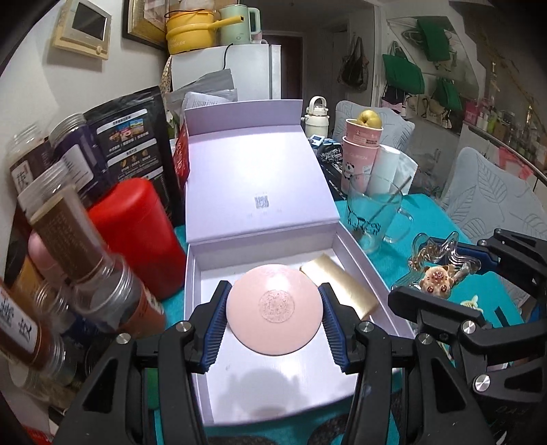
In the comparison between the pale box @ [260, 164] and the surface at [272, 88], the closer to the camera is the pale box @ [260, 164].
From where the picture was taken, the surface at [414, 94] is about 1275 millimetres away.
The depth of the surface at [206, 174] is 309 millimetres.
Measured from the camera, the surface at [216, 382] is 177 millimetres away.
